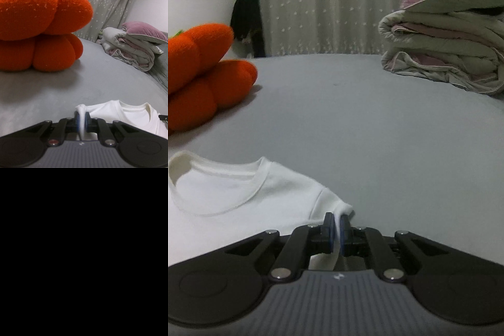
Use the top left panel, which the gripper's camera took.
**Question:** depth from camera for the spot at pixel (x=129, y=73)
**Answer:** From where the picture was taken, the spot at pixel (x=129, y=73) is about 0.511 meters away.

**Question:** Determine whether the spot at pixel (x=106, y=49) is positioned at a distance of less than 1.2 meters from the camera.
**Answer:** Yes

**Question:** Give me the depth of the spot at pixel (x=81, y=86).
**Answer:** Seen from the camera, the spot at pixel (x=81, y=86) lies at a depth of 0.230 meters.

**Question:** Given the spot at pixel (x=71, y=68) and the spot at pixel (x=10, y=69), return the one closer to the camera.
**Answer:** In the comparison between the spot at pixel (x=71, y=68) and the spot at pixel (x=10, y=69), the closer to the camera is the spot at pixel (x=10, y=69).

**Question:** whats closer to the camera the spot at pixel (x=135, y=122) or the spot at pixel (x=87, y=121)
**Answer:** From the camera's viewpoint, the closer of the spot at pixel (x=135, y=122) and the spot at pixel (x=87, y=121) is the spot at pixel (x=87, y=121).

